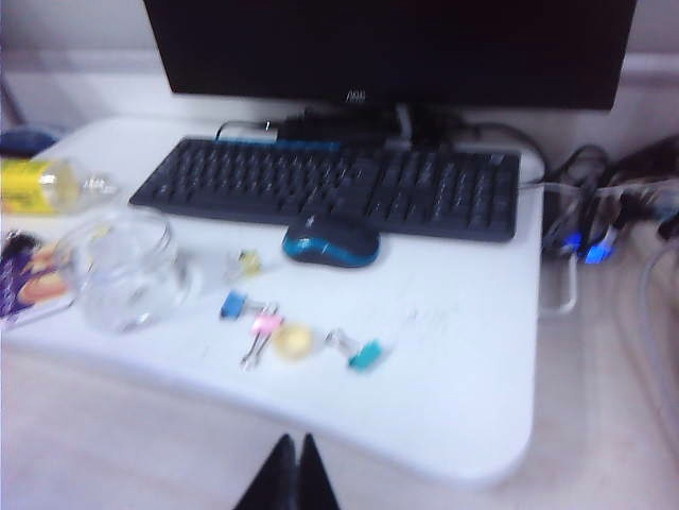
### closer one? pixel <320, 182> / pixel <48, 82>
pixel <320, 182>

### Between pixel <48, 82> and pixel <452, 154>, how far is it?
73.3 centimeters

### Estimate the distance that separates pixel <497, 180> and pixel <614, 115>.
19.8 centimeters

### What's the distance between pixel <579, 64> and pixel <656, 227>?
19.0 centimeters

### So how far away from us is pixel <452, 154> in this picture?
56.1 centimeters

